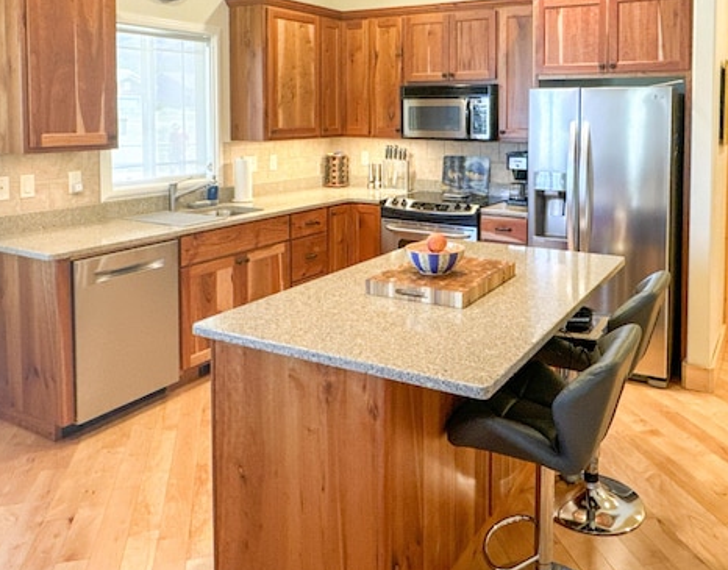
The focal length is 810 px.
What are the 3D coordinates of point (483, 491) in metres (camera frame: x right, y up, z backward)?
(0.42, -0.72, -2.80)

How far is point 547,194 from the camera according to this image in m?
4.85

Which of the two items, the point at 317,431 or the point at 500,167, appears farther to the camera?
the point at 500,167

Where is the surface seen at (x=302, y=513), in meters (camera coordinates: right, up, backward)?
(-0.17, -0.62, -2.21)

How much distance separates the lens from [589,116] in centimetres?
458

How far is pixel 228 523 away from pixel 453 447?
708mm

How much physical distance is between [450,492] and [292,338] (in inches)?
29.3

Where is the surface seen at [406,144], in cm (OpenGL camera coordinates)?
(33, 109, -631)

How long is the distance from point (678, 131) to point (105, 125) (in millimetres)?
3065

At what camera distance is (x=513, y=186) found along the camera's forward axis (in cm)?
578

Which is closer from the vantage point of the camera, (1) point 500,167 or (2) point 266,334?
(2) point 266,334

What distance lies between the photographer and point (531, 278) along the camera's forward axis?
300 cm

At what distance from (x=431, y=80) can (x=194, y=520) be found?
3.81 metres

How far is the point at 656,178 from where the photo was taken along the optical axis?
4460 millimetres

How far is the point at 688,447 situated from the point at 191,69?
3704mm

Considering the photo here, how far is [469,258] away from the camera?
3.17m

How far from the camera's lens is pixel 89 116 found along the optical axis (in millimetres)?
4063

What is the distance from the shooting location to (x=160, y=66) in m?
5.01

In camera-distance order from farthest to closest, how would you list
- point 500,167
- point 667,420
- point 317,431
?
1. point 500,167
2. point 667,420
3. point 317,431

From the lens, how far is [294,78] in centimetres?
562

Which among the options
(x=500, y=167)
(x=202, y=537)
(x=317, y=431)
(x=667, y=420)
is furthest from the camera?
(x=500, y=167)

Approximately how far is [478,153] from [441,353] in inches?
165

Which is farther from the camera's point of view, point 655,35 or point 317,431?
point 655,35
